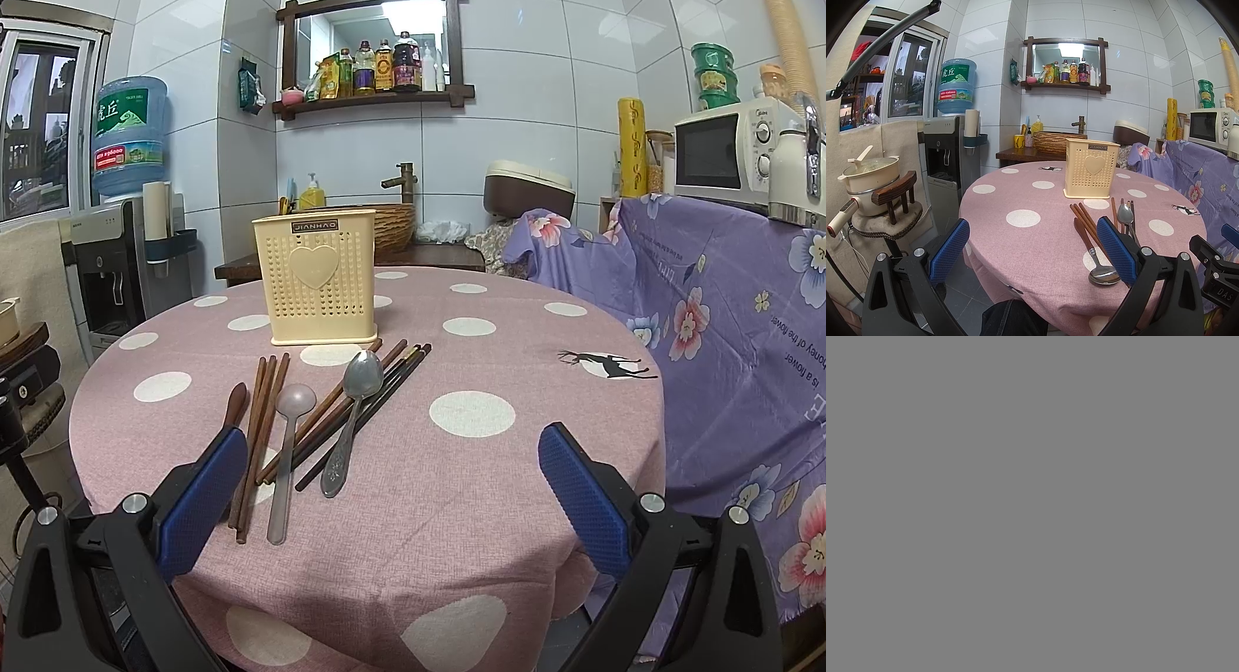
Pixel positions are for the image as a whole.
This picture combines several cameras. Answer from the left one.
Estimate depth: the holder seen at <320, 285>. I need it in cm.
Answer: 40.2
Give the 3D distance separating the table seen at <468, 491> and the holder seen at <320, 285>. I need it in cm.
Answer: 28.4
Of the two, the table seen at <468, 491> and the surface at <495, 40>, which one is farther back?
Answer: surface at <495, 40>
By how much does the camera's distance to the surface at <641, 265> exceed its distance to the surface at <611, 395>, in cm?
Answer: 56.8
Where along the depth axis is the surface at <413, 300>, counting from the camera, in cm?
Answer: 59.3
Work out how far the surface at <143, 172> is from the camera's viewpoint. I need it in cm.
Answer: 79.0
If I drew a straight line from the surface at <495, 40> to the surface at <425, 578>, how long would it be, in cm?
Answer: 152.3
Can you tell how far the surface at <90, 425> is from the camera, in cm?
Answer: 23.4
